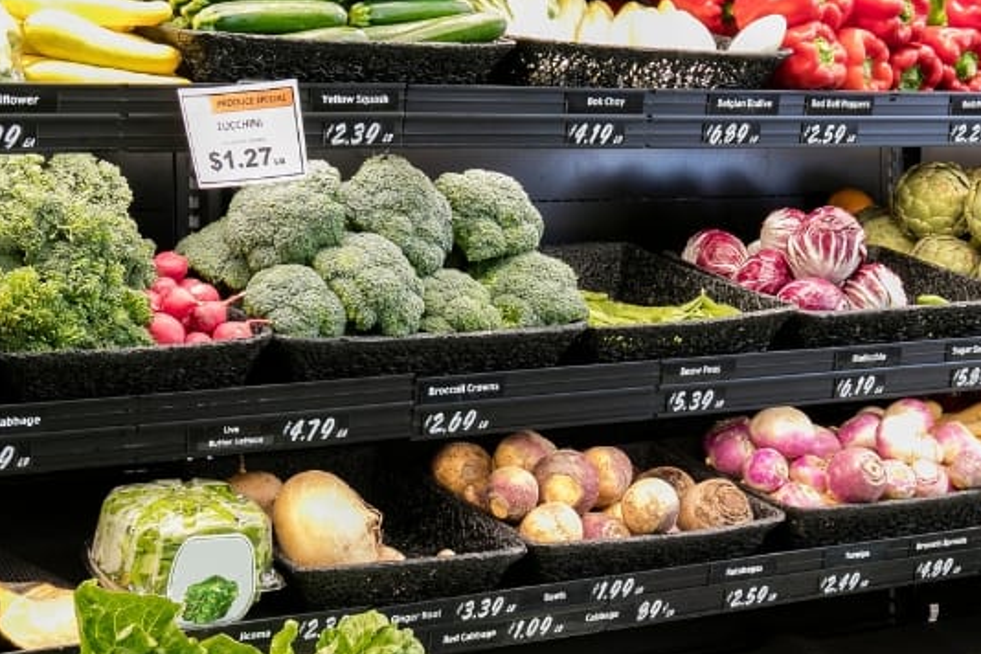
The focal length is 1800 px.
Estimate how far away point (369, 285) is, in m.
3.021
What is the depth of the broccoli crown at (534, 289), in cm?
325.0
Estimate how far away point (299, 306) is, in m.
2.945
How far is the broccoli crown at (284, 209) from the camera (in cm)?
306.1
